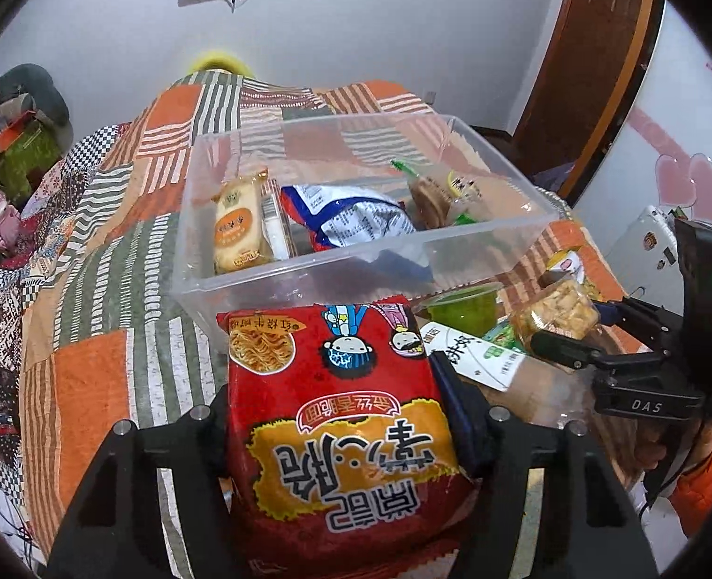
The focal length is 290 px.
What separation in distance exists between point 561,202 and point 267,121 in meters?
0.50

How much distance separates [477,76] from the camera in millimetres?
1399

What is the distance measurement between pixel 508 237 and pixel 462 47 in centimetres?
183.2

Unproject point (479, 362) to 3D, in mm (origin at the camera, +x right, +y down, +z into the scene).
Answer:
(58, 35, 124)

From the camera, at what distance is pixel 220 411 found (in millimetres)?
77

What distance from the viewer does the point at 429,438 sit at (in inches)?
2.95

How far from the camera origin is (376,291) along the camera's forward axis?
7.04 inches

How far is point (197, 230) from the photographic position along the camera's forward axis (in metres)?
0.15

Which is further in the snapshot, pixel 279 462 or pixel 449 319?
pixel 449 319

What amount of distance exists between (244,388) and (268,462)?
0.03 m

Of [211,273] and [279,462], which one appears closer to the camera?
[279,462]

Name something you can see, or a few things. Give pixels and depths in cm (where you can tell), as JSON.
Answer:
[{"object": "clear plastic bin", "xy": [304, 280]}, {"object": "red noodle-snack bag", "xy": [342, 411], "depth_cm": 7.9}, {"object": "blue-white bag", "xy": [356, 214], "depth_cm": 17.6}, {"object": "orange-labelled cake pack", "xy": [237, 223], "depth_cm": 16.8}]

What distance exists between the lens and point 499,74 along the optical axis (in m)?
1.39

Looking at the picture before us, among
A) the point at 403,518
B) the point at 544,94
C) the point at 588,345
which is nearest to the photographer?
the point at 403,518

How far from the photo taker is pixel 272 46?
968 millimetres

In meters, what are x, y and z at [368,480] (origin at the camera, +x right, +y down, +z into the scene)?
(0.004, 0.052, 0.066)

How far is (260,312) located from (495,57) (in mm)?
2154

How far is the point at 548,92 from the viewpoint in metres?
1.32
